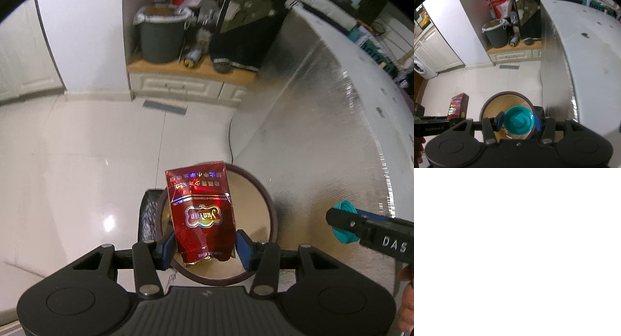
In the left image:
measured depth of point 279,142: 21 inches
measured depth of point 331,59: 11 inches
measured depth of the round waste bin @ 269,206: 16 inches
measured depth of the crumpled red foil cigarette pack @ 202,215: 6 inches
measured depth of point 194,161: 37 inches
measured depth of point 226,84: 35 inches
